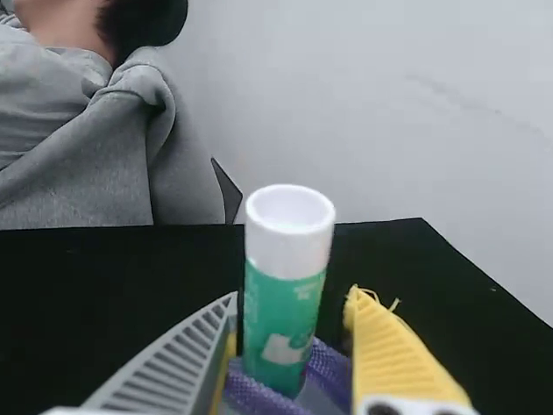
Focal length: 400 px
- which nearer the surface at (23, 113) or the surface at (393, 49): the surface at (23, 113)
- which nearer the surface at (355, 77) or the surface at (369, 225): the surface at (369, 225)
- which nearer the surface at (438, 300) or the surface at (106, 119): the surface at (106, 119)
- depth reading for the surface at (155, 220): 552 mm
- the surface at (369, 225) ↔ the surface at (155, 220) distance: 317 mm
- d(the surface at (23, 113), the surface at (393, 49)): 676 mm
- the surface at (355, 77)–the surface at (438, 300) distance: 551 mm
